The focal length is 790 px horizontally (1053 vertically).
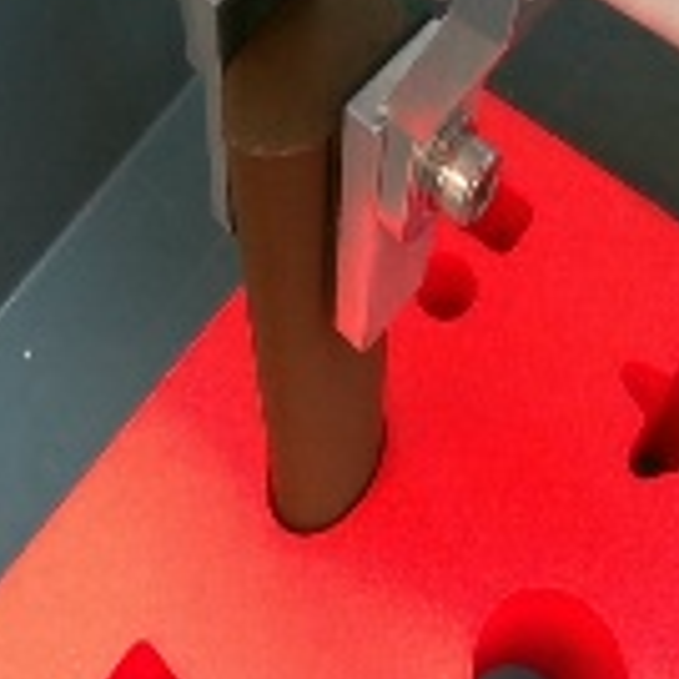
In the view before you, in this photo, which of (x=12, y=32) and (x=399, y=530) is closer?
(x=399, y=530)

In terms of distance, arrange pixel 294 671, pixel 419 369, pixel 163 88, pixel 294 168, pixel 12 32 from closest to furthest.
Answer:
pixel 294 168, pixel 294 671, pixel 419 369, pixel 12 32, pixel 163 88

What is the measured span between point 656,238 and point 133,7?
0.668 feet

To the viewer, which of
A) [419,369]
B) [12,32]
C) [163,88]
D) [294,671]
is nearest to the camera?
[294,671]

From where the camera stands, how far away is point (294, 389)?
157 millimetres

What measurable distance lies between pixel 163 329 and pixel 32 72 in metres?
0.085

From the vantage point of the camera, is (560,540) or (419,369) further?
(419,369)

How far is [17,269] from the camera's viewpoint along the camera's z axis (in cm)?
29.7

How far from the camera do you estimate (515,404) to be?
207 millimetres

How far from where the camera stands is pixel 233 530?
0.646 ft

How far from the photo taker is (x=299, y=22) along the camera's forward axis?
12.9 centimetres

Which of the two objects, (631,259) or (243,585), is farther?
(631,259)

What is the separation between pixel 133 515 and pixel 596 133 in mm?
192

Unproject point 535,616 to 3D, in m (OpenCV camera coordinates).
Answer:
(0.049, 0.053, 0.200)

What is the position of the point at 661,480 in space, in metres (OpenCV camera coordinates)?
(0.077, 0.026, 0.195)

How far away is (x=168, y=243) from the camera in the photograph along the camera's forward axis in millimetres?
304

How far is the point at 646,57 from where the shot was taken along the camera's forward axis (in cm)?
28.0

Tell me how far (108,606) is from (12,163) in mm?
151

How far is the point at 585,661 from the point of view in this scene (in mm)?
199

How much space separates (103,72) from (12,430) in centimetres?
11.2

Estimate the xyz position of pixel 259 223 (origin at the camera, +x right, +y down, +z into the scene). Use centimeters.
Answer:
(-1.3, -1.4, 12.7)

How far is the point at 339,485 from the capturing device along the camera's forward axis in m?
0.185

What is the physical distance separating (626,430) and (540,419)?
0.021m
